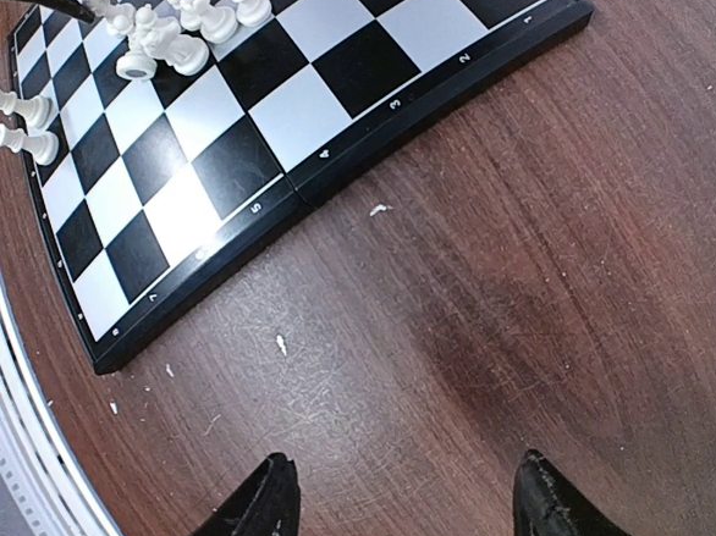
Where does the chessboard at pixel column 177, row 175 sit laterally compared with the fingertips (inches)? Round it. 4 left
From the wrist camera, does the white pawn at pixel column 253, row 7 show up left or right of the gripper? left
Up or down from the gripper's aim in the wrist cam: how far to the chessboard at pixel column 177, row 175 (inches)? Round it. 2 up
Approach-axis distance from fingertips to the white pawn at pixel column 253, row 7, please. [inches] Round it. 5
